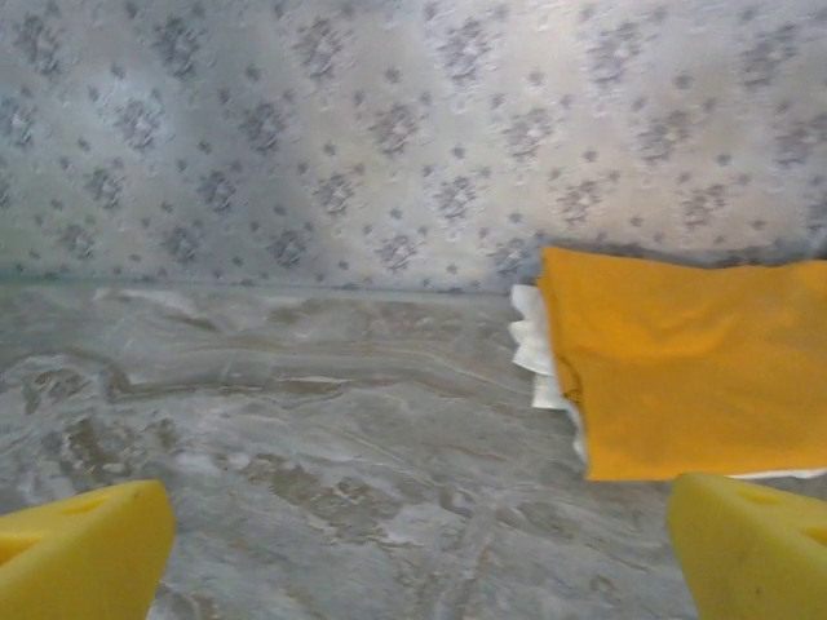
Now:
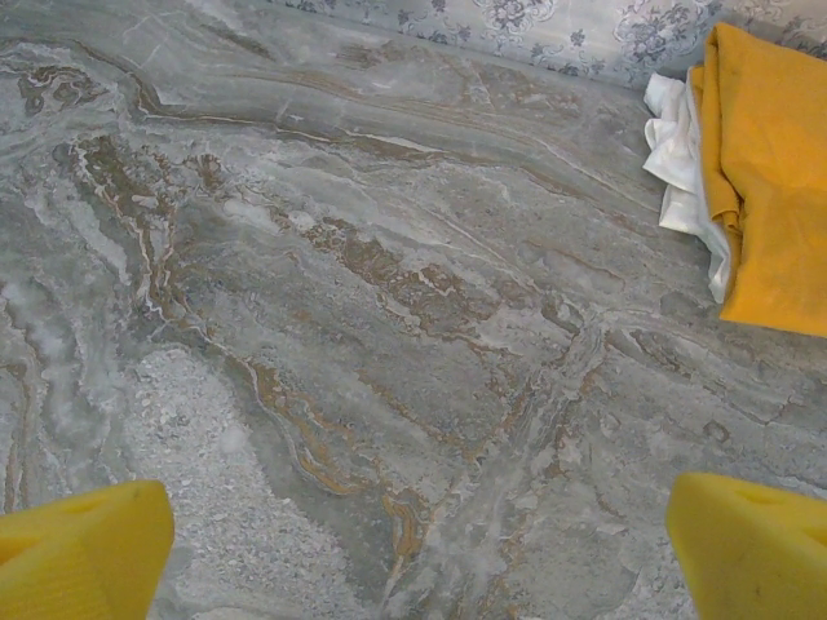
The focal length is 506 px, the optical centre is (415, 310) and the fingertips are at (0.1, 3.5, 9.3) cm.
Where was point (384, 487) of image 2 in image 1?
out of view
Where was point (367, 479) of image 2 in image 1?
out of view
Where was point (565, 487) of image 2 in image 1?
out of view
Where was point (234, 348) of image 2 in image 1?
[180, 584]
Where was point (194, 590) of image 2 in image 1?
out of view
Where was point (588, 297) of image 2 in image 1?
[478, 482]
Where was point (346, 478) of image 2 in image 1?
out of view
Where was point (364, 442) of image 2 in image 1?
out of view
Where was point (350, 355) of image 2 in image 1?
[278, 573]
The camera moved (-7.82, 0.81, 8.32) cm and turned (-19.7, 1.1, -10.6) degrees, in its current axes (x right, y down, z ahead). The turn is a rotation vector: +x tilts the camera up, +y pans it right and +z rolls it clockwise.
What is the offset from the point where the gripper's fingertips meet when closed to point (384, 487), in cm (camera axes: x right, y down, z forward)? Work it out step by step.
Match in image 1: out of view, so can't triangulate
Depth by eye ≈ 24.2 cm
Right of the camera = (x − centre x) × depth ÷ focal length = (384 − 415) × 24.2 ÷ 506 = -1.5 cm
Down from the camera = (y − centre y) × depth ÷ focal length = (487 − 310) × 24.2 ÷ 506 = 8.5 cm
From the fingertips = (right, down, depth) − fingertips = (-1.5, 8.5, 24.2) − (0.1, 3.5, 9.3) = (-1.6, 5.0, 14.9) cm
Is that point where the fingertips would close? no
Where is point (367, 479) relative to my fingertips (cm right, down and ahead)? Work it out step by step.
Match in image 1: out of view, so can't triangulate
Depth by eye ≈ 24.2 cm
Right of the camera = (x − centre x) × depth ÷ focal length = (367 − 415) × 24.2 ÷ 506 = -2.3 cm
Down from the camera = (y − centre y) × depth ÷ focal length = (479 − 310) × 24.2 ÷ 506 = 8.1 cm
From the fingertips = (right, down, depth) − fingertips = (-2.3, 8.1, 24.2) − (0.1, 3.5, 9.3) = (-2.4, 4.6, 14.9) cm
Is that point where the fingertips would close? no
